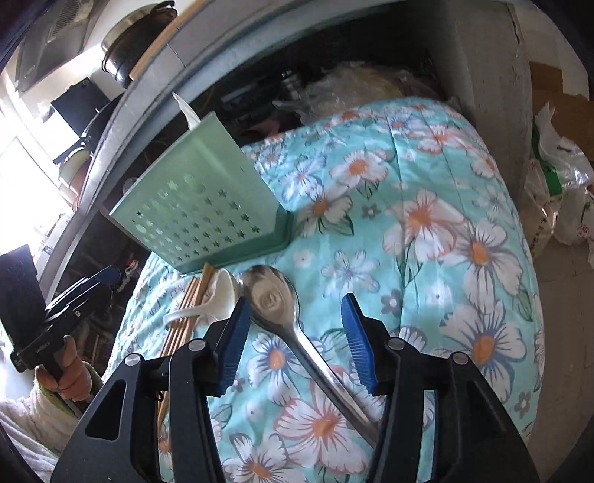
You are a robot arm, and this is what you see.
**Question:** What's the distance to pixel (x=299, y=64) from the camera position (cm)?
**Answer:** 58.2 cm

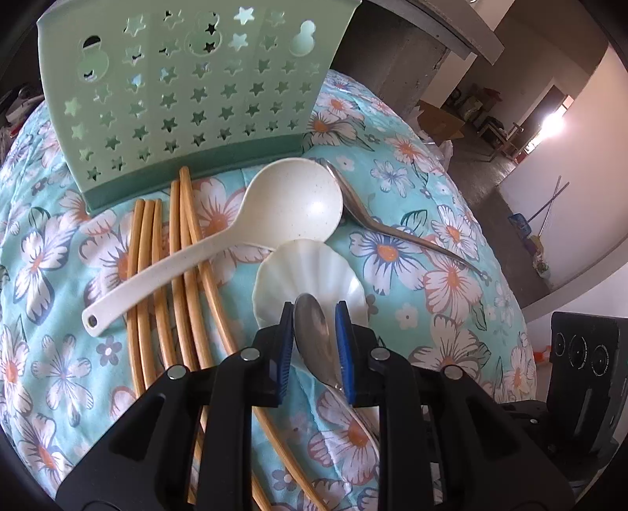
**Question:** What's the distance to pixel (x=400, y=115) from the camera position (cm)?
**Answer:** 51.0 cm

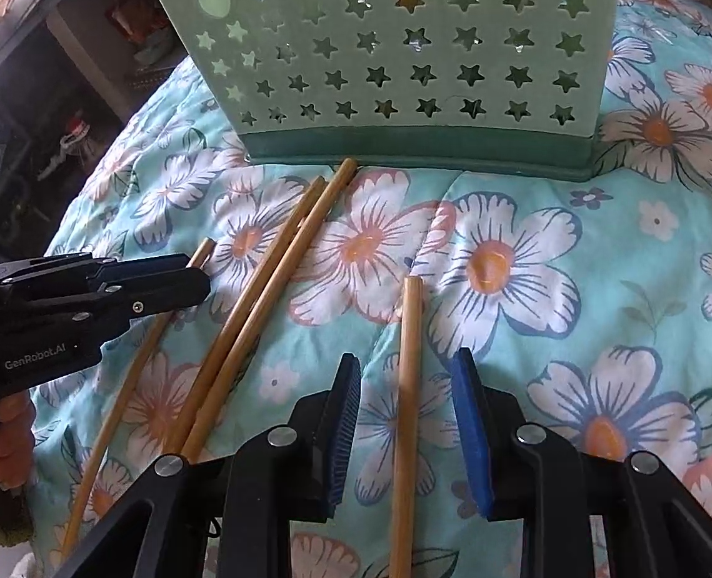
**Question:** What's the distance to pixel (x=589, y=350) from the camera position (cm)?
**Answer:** 11.0 cm

